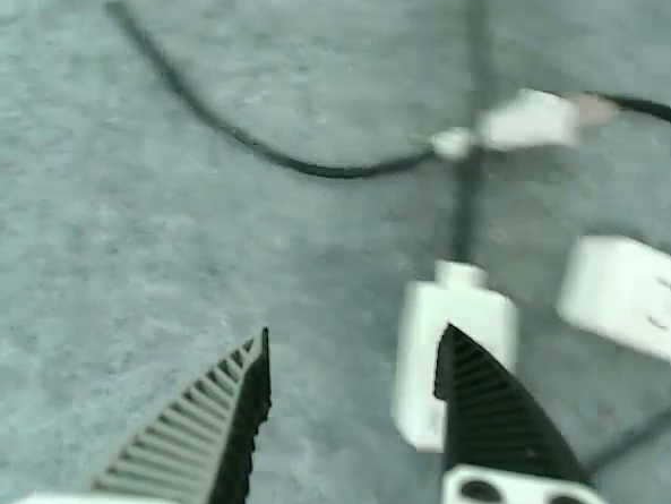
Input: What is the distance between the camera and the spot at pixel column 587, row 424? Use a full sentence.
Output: The photo places the spot at pixel column 587, row 424 at a depth of 16.7 cm.
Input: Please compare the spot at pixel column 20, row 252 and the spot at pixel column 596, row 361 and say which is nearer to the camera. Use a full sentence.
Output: When the spot at pixel column 20, row 252 and the spot at pixel column 596, row 361 are compared by distance to the camera, the closer is the spot at pixel column 20, row 252.
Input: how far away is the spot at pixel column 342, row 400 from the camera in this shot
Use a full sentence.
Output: The spot at pixel column 342, row 400 lies at roughly 15.4 cm from the camera.
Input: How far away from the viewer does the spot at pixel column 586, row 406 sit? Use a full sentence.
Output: The spot at pixel column 586, row 406 is at a depth of 16.6 cm.
